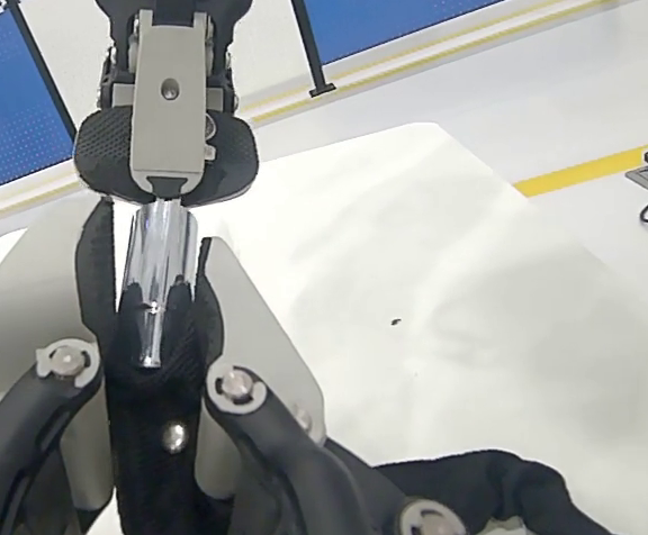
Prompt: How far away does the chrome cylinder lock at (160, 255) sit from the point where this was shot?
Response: 4.8 inches

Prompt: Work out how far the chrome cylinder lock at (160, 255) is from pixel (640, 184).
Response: 66.5 inches

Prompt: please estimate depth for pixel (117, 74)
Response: 6.2 inches

